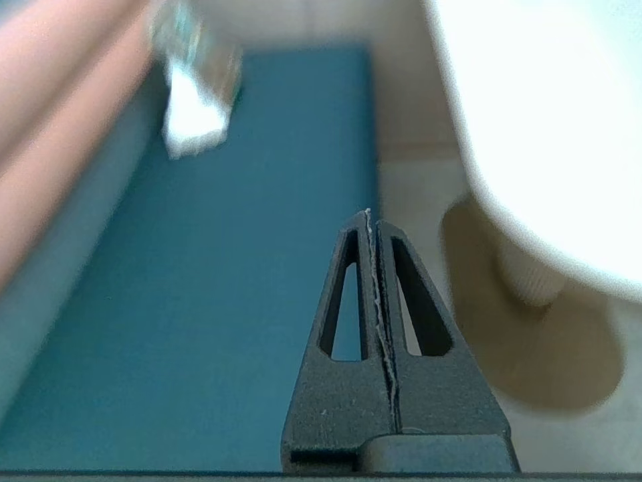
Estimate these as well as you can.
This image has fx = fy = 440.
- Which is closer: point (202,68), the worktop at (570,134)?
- The nearer to the camera, of point (202,68) and the worktop at (570,134), is the worktop at (570,134).
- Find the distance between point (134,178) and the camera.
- The distance from the camera to point (134,178) is 0.886 m.
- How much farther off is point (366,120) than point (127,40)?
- The depth offset of point (366,120) relative to point (127,40) is 0.161 m.
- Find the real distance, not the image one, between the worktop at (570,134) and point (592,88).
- As the crow flies, the worktop at (570,134) to point (592,88) is 0.097 m.
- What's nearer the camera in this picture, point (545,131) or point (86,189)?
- Of point (86,189) and point (545,131), the one nearer the lens is point (545,131).
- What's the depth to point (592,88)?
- The camera's distance to point (592,88) comes out to 0.457 m.
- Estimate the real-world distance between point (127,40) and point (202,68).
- The direct distance between point (127,40) and point (202,68) works out to 0.180 m.
